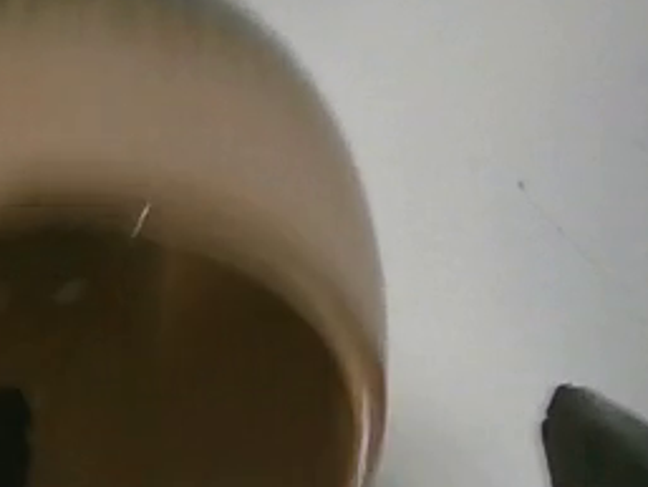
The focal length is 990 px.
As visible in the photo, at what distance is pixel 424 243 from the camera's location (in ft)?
0.941

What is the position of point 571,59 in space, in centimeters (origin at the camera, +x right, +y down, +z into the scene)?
(6.1, -4.5, 24.8)

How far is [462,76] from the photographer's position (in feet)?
0.858

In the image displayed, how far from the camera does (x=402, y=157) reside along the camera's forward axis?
279 millimetres

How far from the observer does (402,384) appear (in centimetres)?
31.2

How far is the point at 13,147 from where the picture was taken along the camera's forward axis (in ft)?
0.331

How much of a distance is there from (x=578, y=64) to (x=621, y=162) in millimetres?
27

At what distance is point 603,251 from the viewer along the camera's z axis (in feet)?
0.870

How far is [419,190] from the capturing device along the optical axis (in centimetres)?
28.1

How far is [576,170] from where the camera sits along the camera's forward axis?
259 mm

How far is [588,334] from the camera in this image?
0.910ft

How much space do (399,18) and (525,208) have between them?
61 millimetres

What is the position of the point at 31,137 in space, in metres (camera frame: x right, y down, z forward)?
(-0.030, -0.011, 0.101)

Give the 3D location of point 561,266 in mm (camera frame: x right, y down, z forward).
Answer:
(65, 6, 272)
